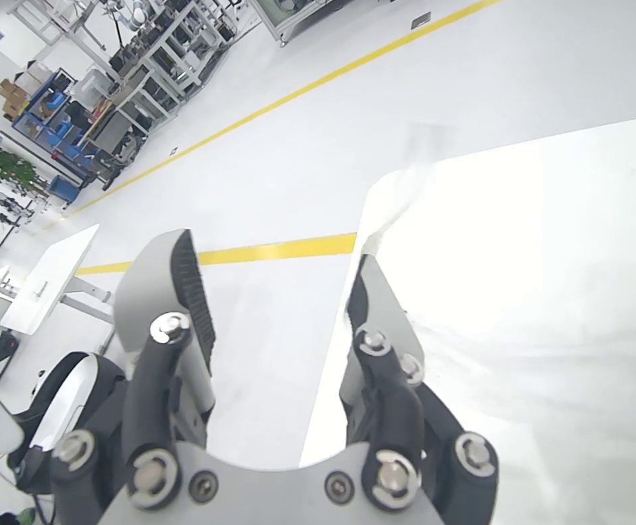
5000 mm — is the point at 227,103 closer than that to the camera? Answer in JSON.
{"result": true}
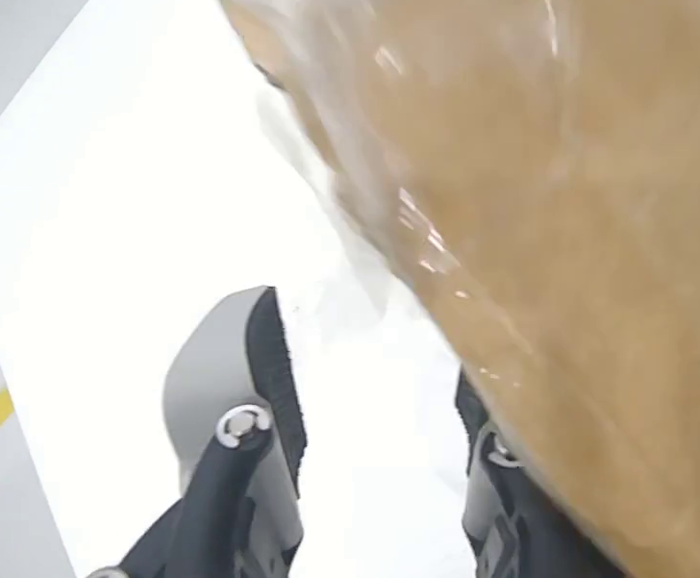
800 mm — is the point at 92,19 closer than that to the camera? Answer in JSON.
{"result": true}
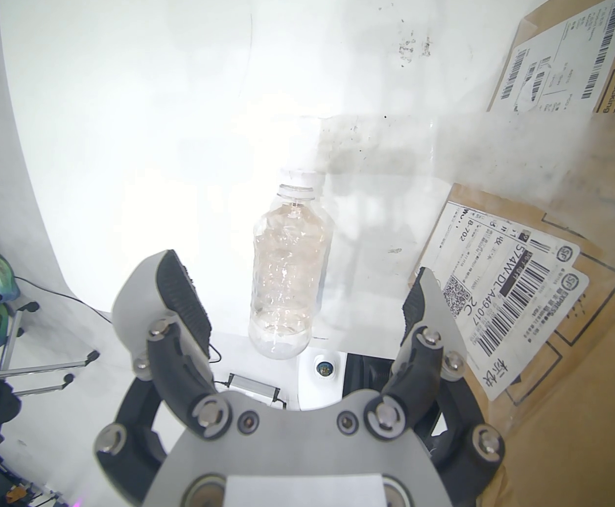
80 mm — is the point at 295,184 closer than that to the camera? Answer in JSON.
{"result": false}
